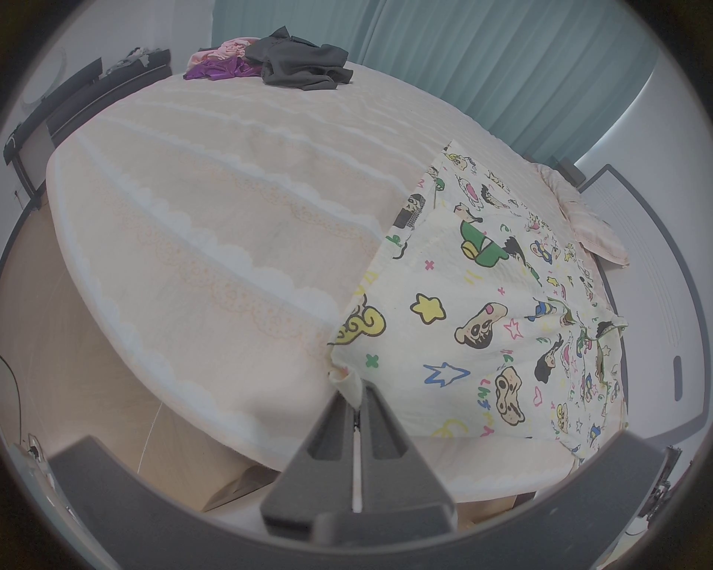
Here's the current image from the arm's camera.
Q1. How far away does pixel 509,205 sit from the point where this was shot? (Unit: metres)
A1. Maybe 0.259 metres.

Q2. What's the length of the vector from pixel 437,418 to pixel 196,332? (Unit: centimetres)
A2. My estimate is 14.0 centimetres.

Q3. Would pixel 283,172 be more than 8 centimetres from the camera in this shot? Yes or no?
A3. yes

